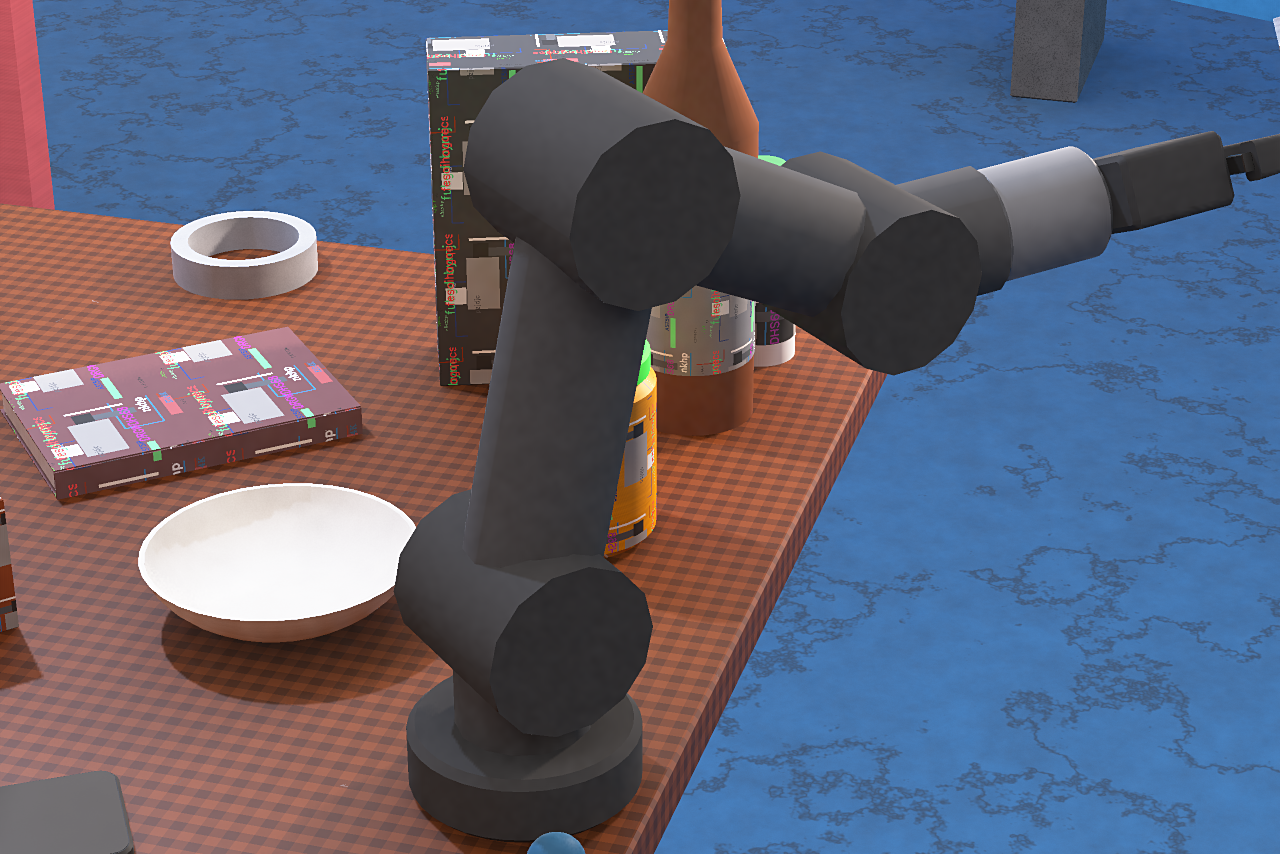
From the camera, how far is the bowl seen at (277, 560)?
A. 0.69m B. 1.46m
=> B.
How far is the book seen at (177, 411) from where the picture was taken?
A. 2.56m B. 1.59m
=> B.
what is distance between the bowl seen at (277, 560) and the book seen at (177, 411)
A. 0.18m B. 0.12m C. 0.08m D. 0.05m
=> A.
Which is closer to the camera if you compare the point at (336, 186) and the point at (686, 806)?
A. the point at (686, 806) B. the point at (336, 186)
=> A.
